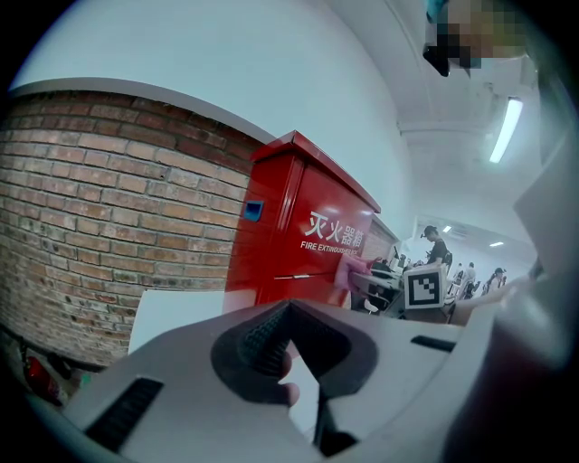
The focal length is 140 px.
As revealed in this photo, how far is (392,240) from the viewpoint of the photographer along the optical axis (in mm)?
2510

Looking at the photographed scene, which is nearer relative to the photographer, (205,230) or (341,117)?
(205,230)

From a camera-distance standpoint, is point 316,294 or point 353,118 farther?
point 353,118

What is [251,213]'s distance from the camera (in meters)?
0.258

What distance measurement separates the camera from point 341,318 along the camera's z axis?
73mm

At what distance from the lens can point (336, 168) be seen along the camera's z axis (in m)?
0.222

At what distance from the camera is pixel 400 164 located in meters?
1.464

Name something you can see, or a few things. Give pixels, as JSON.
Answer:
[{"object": "long white ceiling tube lamp", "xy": [504, 130]}]

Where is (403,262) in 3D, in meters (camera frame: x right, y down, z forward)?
(3.071, 0.799, 2.981)

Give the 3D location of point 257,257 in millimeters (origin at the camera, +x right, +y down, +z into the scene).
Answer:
(-51, 41, 224)

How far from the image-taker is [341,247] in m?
0.304

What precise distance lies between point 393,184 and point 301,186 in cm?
177.9

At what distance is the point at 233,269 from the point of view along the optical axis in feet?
1.007

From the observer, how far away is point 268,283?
0.208 m

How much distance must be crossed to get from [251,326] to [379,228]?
213.2 cm

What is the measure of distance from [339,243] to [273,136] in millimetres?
428

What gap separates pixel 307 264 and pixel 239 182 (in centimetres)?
45.8

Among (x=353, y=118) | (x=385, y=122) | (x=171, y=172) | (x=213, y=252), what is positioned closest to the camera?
(x=171, y=172)
